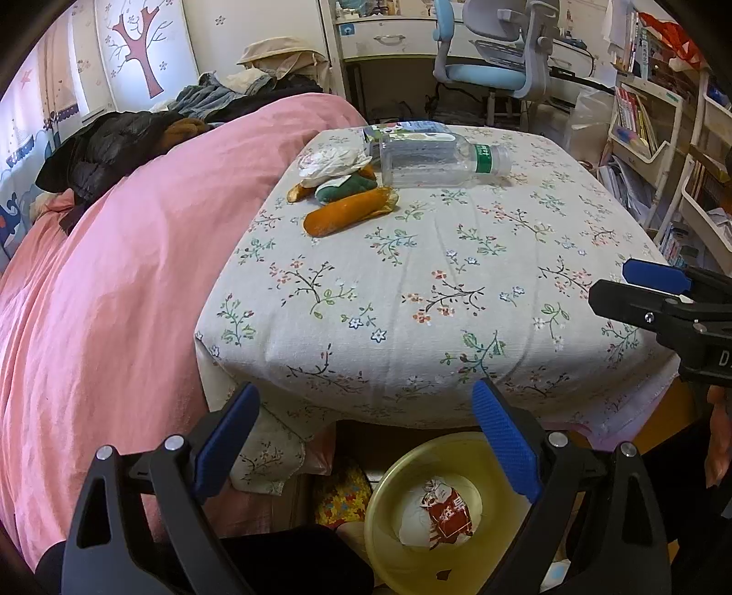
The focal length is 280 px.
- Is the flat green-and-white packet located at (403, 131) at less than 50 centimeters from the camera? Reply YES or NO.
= YES.
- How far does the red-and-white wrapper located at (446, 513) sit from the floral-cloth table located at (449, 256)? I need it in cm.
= 44.3
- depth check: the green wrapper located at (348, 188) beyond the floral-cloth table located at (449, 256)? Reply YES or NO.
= YES.
